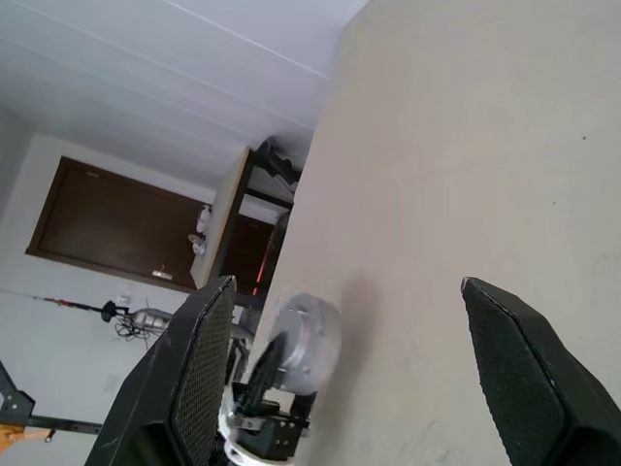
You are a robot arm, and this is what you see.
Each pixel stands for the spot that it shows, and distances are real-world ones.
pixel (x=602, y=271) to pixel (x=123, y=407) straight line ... 21 cm
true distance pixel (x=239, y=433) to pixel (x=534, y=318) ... 31 cm
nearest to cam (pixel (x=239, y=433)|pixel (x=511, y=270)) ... pixel (x=511, y=270)
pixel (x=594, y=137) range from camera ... 20 cm
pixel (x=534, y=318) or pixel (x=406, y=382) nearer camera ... pixel (x=534, y=318)
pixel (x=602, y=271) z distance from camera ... 18 cm
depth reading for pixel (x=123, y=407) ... 6 cm
